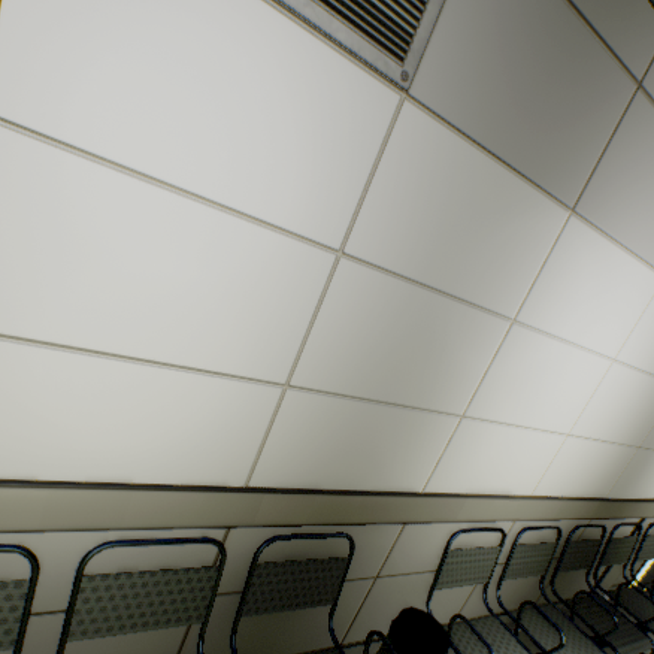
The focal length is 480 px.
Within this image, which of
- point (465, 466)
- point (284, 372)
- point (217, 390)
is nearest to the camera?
point (217, 390)

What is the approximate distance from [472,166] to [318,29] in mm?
717

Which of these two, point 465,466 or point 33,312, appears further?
point 465,466

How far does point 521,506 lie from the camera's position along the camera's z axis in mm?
2829

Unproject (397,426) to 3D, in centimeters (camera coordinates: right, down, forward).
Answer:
(31, 44, 208)

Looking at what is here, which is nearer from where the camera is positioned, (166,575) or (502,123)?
(166,575)

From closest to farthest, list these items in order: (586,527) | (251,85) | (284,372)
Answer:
(251,85) → (284,372) → (586,527)

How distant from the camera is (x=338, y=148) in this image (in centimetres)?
148

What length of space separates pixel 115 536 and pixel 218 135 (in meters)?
1.34

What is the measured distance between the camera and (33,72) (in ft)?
3.50

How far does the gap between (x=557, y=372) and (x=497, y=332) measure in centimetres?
61

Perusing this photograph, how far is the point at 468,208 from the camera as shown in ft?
5.98

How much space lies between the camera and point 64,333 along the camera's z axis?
1.27m

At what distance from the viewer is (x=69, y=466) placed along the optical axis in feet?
4.60

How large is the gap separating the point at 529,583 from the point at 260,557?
2.53 metres

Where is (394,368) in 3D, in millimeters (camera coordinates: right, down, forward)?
(271, 175, 1939)

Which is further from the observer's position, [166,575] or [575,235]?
[575,235]

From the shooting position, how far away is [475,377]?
7.28 ft

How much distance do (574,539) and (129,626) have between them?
3281 millimetres

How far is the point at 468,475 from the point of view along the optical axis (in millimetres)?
2504

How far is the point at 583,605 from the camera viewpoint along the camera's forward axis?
130 inches

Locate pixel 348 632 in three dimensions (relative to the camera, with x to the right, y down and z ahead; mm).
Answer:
(120, 1719, 2529)

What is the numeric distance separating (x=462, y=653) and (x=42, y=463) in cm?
226
